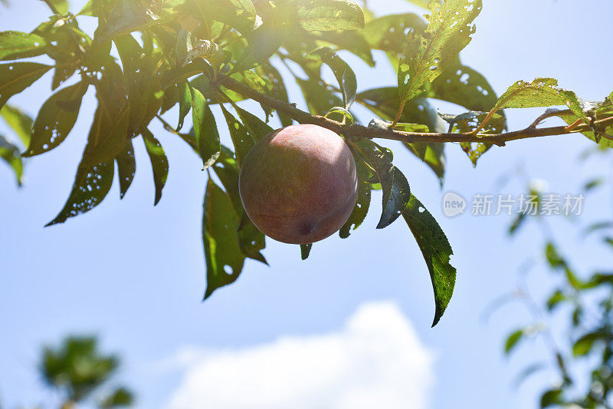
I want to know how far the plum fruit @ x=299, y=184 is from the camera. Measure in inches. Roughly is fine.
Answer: 14
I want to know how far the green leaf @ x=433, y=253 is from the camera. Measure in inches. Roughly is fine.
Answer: 15
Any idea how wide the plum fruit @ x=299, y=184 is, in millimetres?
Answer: 56
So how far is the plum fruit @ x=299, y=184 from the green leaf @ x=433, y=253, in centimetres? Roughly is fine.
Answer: 7
